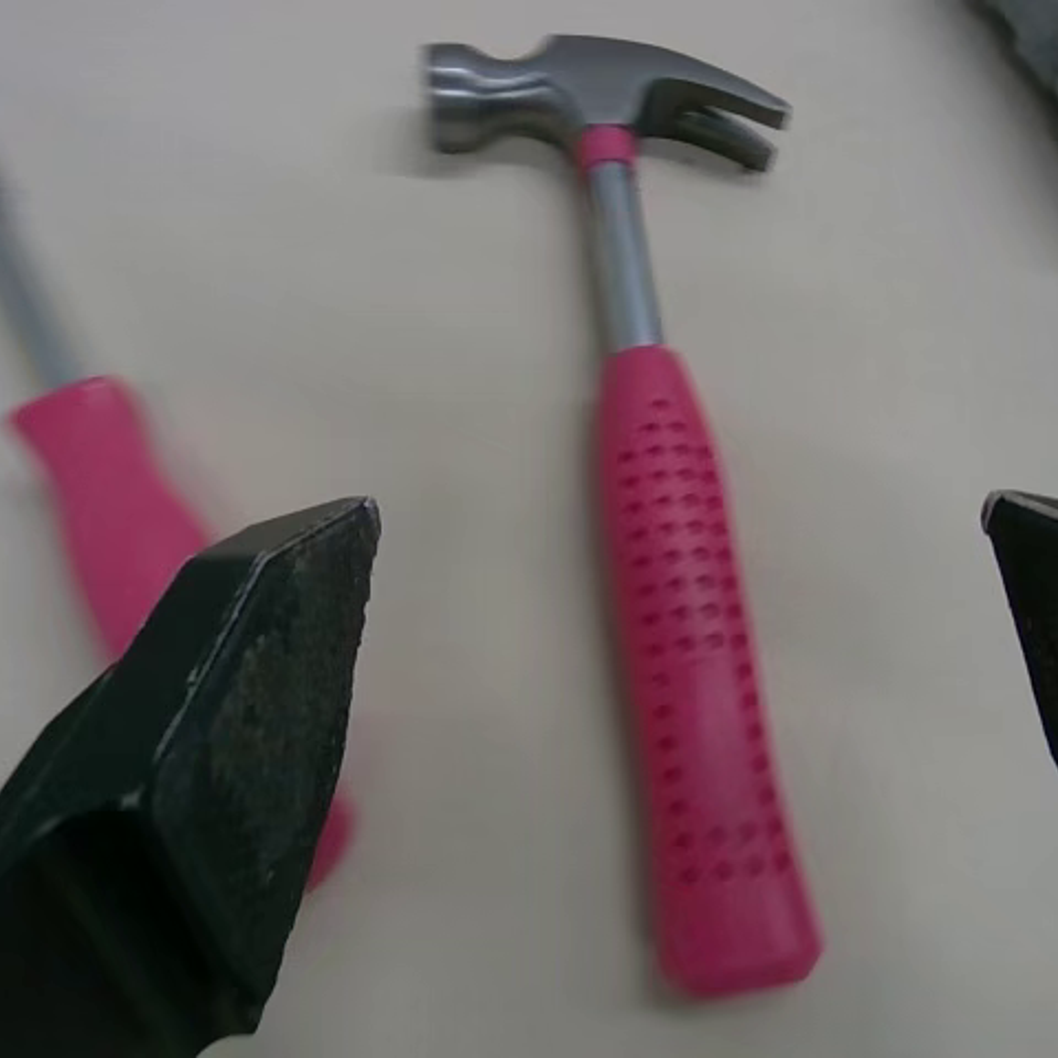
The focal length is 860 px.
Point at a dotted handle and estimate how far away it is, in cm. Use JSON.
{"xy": [737, 931], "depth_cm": 11.9}
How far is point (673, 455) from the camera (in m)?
0.147
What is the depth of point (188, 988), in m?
0.061
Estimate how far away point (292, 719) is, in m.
0.072
